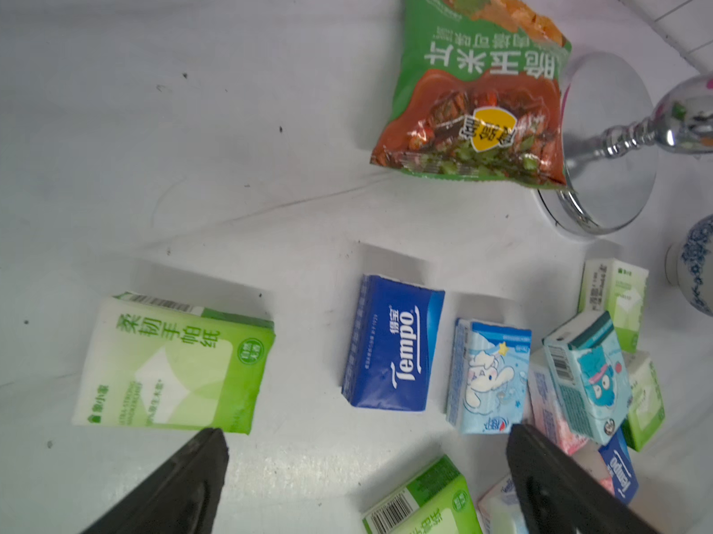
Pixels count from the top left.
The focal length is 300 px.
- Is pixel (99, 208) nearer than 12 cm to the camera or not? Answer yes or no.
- no
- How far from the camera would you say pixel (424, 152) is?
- I'd estimate 18.2 cm.
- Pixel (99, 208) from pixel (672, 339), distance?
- 54.1 cm or so.
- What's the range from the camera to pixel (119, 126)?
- The depth is 15.1 cm.
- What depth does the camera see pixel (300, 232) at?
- 18.5 cm.
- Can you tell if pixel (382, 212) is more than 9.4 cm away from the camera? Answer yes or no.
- yes
